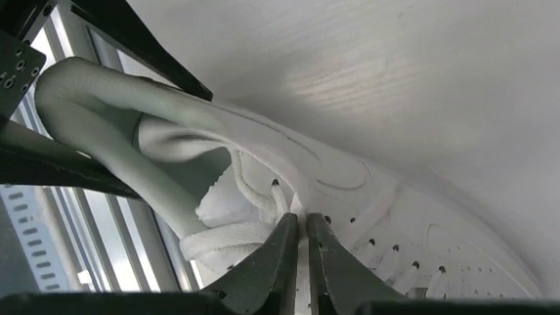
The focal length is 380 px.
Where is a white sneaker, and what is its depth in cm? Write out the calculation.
Location: (420, 244)
Endpoints: (51, 135), (534, 296)
Size in the image = √((534 − 51)² + (296 − 135)²) = 509 px
Physical size ≈ 27.3 cm
Depth = focal length × physical size ÷ size in the image = 380 × 27.3 ÷ 509 = 20.4 cm
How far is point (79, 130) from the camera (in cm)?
16.8
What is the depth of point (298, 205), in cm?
15.5
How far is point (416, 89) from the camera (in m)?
0.232
